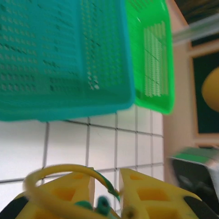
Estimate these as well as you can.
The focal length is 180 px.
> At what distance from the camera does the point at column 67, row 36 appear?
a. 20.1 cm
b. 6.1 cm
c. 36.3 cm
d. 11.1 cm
c
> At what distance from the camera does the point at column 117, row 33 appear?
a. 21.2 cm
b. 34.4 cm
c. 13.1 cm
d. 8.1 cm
b
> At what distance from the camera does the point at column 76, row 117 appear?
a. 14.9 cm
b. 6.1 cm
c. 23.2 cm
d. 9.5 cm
c
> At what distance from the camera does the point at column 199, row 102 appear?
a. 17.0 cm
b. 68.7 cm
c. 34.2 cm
b
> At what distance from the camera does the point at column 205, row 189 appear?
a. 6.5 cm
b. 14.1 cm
b
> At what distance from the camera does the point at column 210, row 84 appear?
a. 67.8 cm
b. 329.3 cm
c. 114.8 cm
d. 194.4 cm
a
